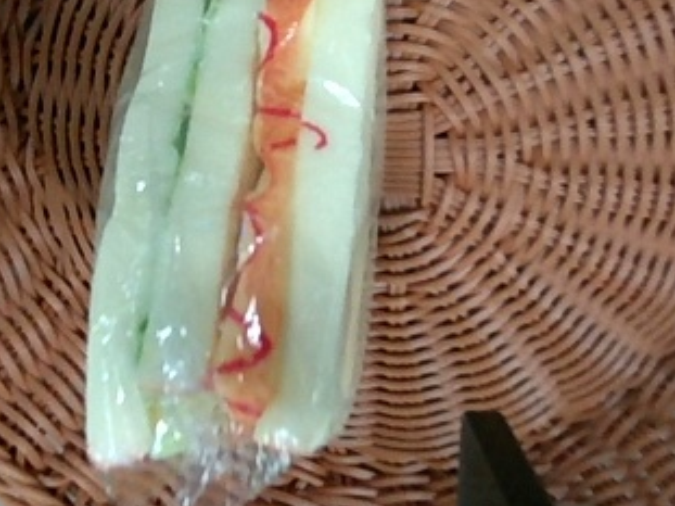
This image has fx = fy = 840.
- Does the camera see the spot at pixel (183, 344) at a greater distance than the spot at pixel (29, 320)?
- no
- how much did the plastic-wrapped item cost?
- can't tell, no price visible
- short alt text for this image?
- Plastic-wrapped sandwich-like item on woven wicker
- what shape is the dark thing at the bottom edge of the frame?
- tapered, narrower at the top
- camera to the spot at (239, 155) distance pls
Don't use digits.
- sixteen centimetres
